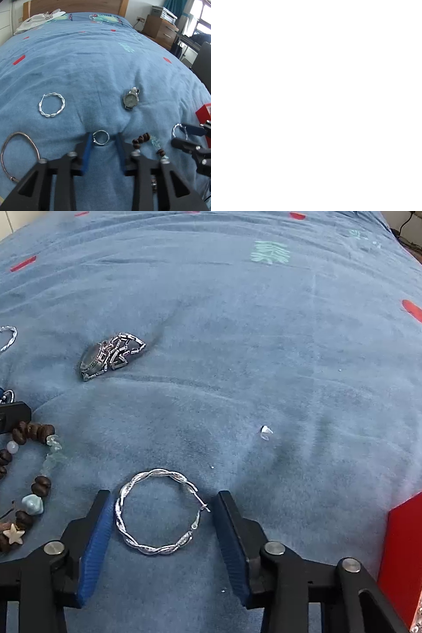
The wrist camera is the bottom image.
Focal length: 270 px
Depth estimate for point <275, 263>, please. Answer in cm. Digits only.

25.7

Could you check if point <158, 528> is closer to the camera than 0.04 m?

nope

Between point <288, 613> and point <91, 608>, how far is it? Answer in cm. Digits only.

8.4

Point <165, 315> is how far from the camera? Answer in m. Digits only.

0.184

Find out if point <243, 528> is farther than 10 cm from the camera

nope

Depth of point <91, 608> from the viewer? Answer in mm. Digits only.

83

